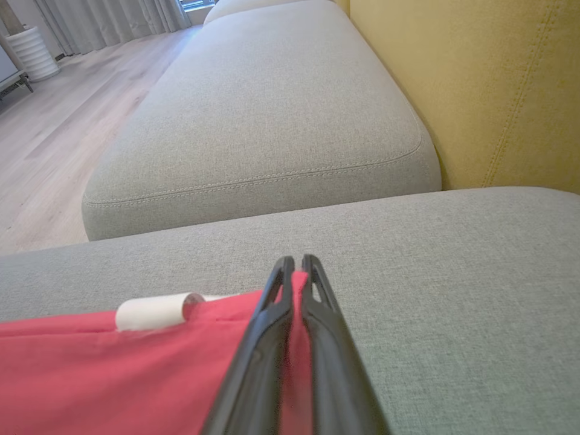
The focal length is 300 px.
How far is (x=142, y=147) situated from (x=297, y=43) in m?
0.459

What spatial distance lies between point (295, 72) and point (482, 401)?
579mm

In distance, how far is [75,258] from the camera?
0.299m

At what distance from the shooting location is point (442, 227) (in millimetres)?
253

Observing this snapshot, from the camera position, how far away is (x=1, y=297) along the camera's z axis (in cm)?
26.6

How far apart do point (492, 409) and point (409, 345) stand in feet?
0.166

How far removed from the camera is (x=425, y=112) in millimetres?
491

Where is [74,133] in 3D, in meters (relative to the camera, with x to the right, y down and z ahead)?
(-1.110, -0.431, 1.563)

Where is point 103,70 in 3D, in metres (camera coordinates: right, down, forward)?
(-1.473, -1.162, 2.430)

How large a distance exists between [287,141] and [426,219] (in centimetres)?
23.3

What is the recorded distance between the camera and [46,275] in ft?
0.921

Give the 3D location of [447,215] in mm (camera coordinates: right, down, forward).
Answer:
(142, -1, 266)

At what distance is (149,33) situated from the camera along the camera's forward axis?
121.35 inches

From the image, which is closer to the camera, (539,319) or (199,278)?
(539,319)

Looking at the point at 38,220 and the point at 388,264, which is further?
the point at 38,220

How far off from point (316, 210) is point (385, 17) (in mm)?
604

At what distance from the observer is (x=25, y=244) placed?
95.8 centimetres

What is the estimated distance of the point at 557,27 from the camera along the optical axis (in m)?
0.266

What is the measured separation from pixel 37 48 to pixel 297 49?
9.546ft

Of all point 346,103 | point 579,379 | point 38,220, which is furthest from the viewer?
point 38,220

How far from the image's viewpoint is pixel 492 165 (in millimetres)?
373

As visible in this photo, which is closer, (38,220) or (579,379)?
(579,379)

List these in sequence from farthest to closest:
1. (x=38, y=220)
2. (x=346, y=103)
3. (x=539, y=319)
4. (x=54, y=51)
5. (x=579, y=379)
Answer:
(x=54, y=51) → (x=38, y=220) → (x=346, y=103) → (x=539, y=319) → (x=579, y=379)
